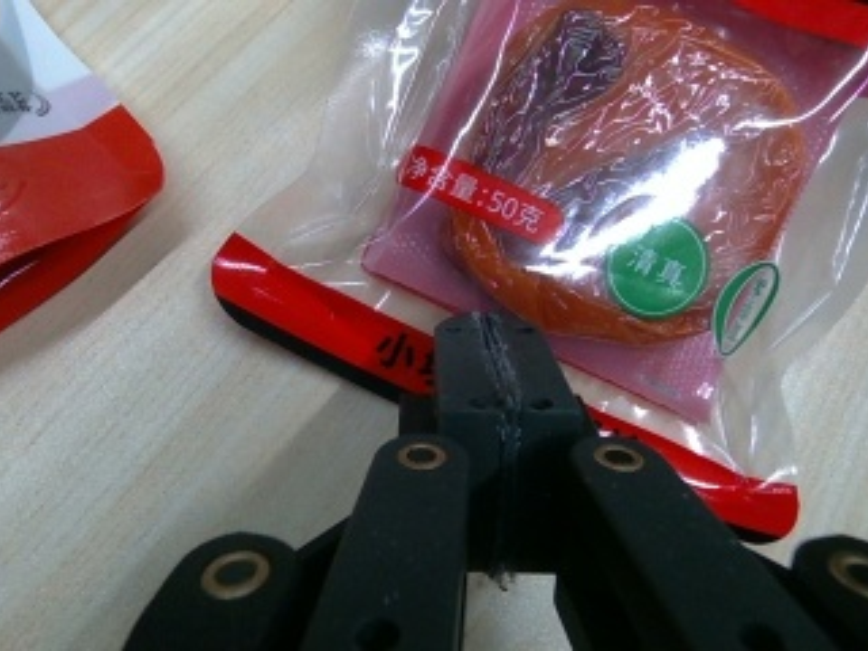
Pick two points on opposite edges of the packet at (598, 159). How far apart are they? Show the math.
Physical size ≈ 12.8 cm
Endpoints: (354, 56), (866, 272)
Size in pixels = √((866 − 354)² + (272 − 56)²) = 556 px
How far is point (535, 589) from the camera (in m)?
0.104
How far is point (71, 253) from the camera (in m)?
0.106
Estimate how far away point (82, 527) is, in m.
0.099
